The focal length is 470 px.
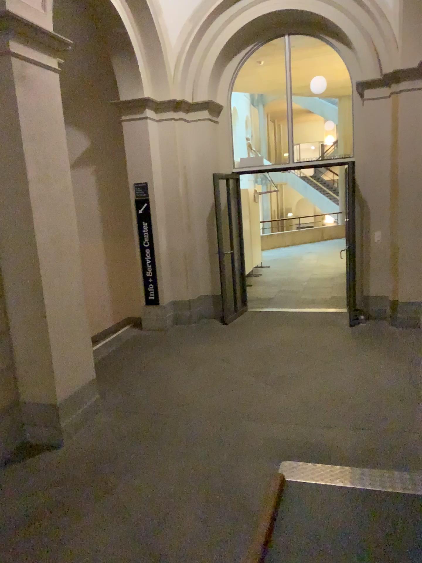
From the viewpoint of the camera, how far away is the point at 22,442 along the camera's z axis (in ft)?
11.8

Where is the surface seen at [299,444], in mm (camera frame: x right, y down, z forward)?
(634, 1197, 3400)

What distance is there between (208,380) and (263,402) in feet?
2.41

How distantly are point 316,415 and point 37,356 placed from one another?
2280mm

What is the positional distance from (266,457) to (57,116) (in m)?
2.97

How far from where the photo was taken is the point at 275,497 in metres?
2.57

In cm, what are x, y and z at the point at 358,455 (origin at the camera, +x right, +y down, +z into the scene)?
(101, 121, 321)

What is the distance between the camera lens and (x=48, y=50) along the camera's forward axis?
3.53 m

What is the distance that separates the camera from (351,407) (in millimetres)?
3914

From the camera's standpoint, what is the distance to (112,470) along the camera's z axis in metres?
3.24

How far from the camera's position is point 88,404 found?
163 inches

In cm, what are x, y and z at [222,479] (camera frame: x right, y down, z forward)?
(7, 131, 306)

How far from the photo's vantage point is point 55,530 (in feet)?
8.88

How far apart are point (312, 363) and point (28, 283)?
2.95 m

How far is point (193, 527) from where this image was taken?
264 cm

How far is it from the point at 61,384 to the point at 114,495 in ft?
3.47

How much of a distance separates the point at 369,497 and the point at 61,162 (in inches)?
124

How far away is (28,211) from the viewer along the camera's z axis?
343 cm
